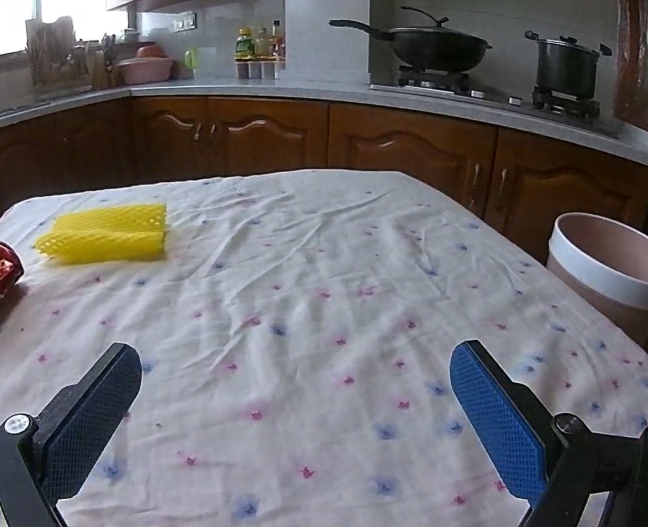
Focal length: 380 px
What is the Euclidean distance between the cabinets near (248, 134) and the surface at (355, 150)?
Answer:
Looks like 14.4 in.
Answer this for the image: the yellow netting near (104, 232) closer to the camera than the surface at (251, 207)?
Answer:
yes
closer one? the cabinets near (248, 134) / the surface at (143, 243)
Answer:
Should be the surface at (143, 243).
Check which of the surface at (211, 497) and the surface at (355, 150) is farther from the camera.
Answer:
That would be the surface at (355, 150).
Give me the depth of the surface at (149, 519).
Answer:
Estimated at 5.4 in.
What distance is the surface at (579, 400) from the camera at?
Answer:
About 8.1 in.
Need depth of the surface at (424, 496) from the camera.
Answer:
I'd estimate 6.3 in.
